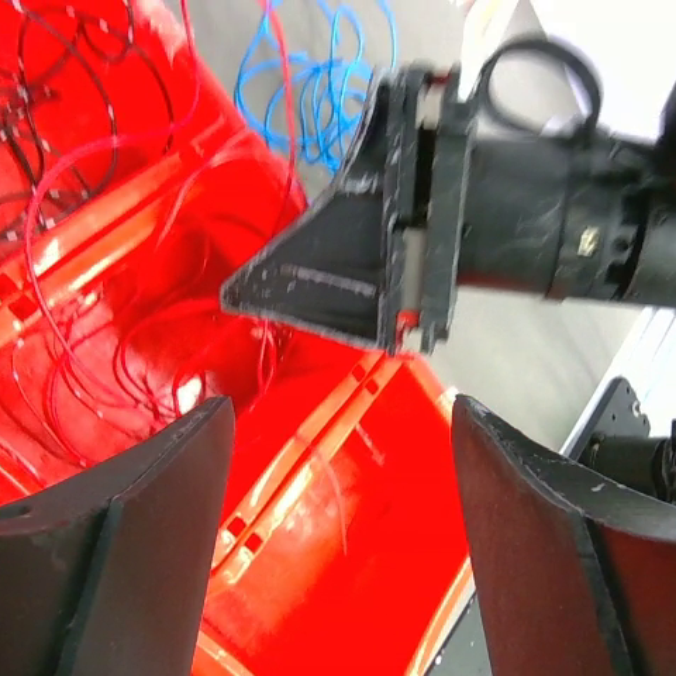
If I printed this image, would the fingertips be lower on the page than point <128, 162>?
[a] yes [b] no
[a] yes
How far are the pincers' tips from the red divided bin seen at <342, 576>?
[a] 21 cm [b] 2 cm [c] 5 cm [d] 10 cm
[a] 21 cm
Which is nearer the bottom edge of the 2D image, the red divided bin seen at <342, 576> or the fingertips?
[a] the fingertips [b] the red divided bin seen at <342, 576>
[b] the red divided bin seen at <342, 576>
